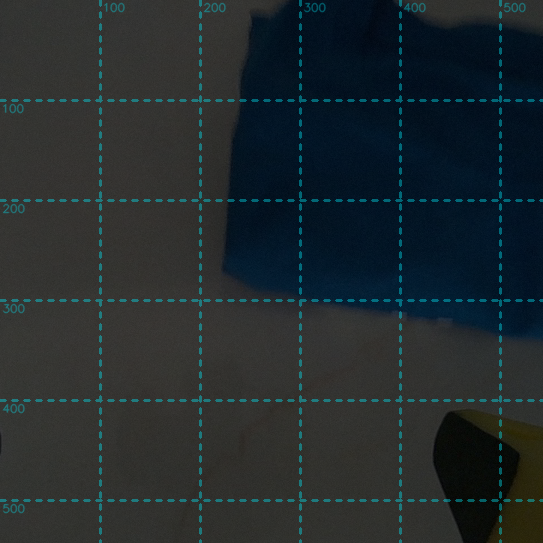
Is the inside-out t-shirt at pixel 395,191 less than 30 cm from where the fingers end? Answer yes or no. yes
